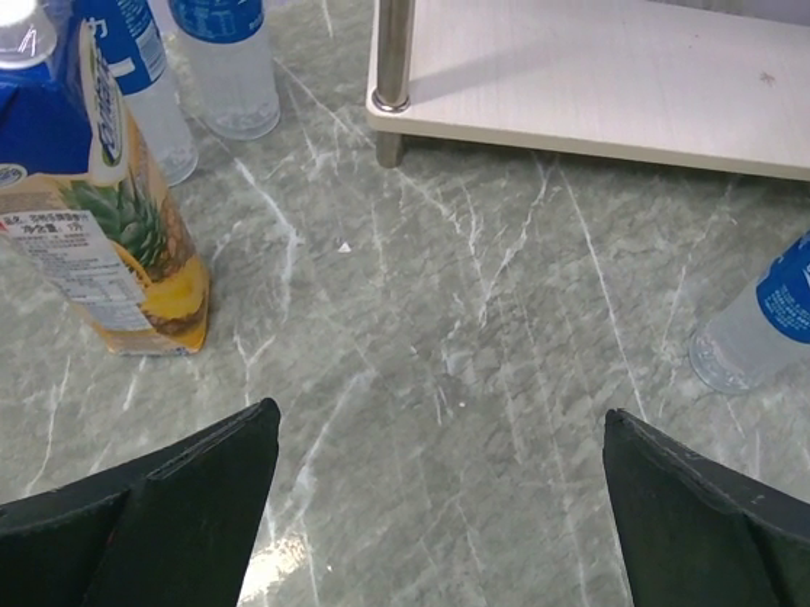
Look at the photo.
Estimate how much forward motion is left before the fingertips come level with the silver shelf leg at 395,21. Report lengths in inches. about 13.0 in
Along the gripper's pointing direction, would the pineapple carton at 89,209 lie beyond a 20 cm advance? no
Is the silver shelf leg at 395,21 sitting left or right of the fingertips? left
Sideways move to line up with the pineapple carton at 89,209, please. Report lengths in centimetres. 17.0 cm left
